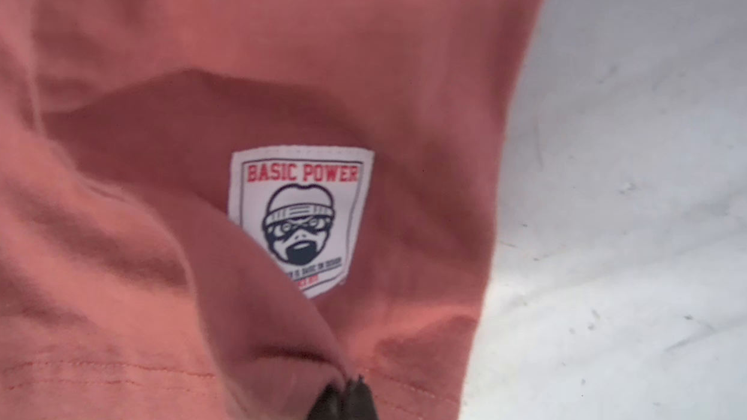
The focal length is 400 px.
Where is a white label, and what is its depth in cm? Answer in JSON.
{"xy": [299, 190], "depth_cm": 11.4}
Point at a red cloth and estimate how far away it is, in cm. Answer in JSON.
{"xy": [115, 5], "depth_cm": 10.3}
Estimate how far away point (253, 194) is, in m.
0.112
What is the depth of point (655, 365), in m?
0.139
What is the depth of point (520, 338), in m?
0.139
